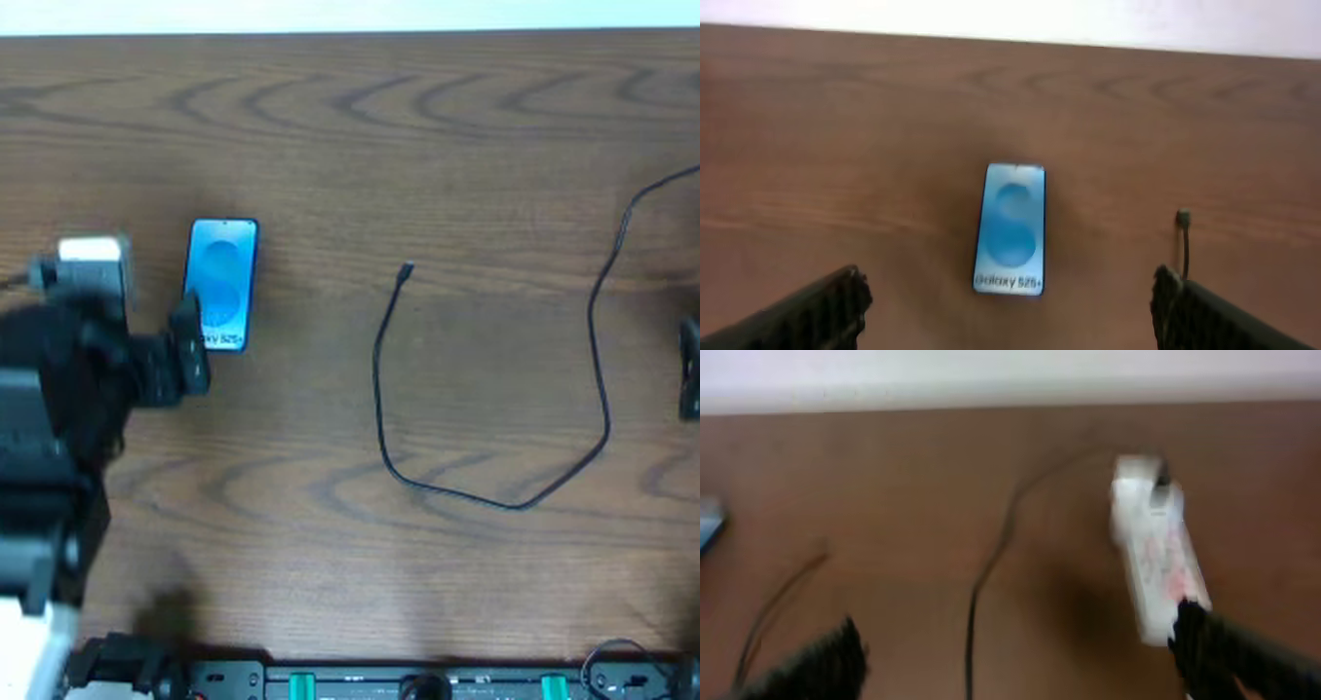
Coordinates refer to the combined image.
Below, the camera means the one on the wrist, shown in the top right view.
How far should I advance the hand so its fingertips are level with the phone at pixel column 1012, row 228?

~8.6 inches.

